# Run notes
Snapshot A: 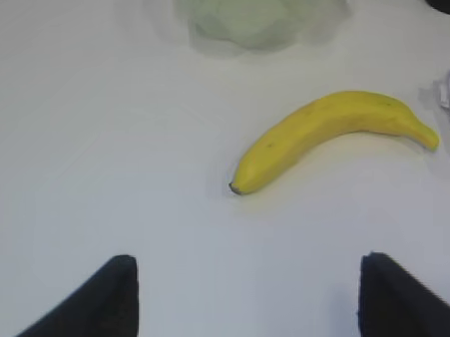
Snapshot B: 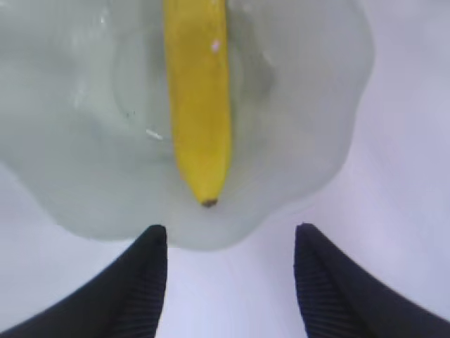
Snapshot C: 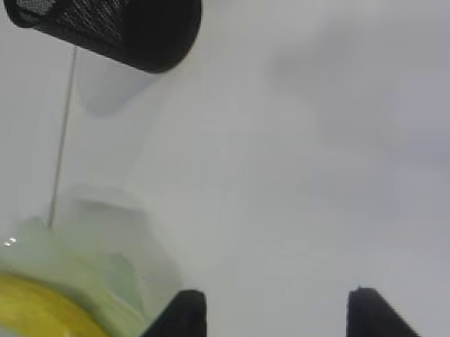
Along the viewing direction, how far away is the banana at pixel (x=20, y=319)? 41.5 centimeters
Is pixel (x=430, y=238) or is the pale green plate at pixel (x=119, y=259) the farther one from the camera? the pale green plate at pixel (x=119, y=259)
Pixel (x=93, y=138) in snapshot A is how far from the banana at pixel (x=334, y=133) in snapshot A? 23.8 centimeters
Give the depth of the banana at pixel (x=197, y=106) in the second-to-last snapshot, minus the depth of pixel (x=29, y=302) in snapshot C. -21.1 centimeters
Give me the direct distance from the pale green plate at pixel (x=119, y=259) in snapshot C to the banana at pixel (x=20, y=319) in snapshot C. 8.2 centimeters
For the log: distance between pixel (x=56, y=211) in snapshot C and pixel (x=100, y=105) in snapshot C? 10.1 centimeters
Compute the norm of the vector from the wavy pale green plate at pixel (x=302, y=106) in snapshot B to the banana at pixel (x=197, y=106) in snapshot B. 8.0 centimeters
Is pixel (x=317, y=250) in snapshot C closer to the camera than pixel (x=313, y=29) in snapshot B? no
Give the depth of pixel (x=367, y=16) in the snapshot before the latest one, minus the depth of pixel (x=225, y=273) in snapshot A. -15.1 centimeters
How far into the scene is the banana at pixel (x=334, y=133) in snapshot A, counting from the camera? 46.9 centimeters
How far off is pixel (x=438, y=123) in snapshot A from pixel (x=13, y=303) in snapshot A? 41.9 centimeters
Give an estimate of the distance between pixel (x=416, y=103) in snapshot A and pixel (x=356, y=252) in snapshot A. 19.2 centimeters
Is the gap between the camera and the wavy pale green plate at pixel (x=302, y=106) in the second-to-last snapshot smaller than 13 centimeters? no
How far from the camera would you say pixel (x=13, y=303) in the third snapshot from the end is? 39.5 centimeters
